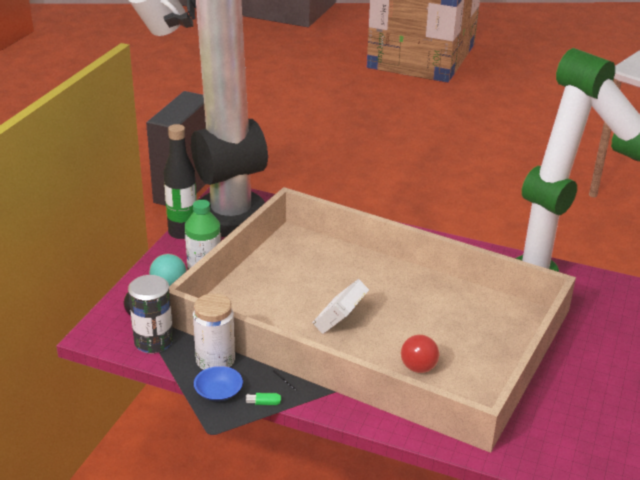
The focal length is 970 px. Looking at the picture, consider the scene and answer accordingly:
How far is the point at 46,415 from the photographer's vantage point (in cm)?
205.4

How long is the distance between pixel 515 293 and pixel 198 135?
66.6cm

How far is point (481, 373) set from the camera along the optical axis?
5.291 ft

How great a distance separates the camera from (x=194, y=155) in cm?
191.0

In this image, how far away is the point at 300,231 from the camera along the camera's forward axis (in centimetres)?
195.2

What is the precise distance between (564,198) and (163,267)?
0.720 meters

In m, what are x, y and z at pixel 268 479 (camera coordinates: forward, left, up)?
(2.229, 0.118, -0.549)

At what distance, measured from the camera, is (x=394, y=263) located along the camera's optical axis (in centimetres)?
186.8

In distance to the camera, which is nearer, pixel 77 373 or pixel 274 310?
pixel 274 310

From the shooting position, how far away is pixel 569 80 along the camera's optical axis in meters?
1.627

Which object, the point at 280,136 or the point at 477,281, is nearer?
the point at 477,281

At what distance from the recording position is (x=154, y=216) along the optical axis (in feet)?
10.279

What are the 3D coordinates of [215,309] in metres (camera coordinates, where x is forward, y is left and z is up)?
(1.547, 0.166, -0.111)

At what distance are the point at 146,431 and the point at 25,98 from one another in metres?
1.933

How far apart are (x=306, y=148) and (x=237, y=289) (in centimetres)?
179.7

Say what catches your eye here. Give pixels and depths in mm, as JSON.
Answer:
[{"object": "plug", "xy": [264, 399], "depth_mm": 1536}, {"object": "box", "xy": [340, 306], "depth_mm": 1641}]

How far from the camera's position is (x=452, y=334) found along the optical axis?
66.73 inches

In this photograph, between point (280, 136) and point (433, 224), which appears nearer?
point (433, 224)
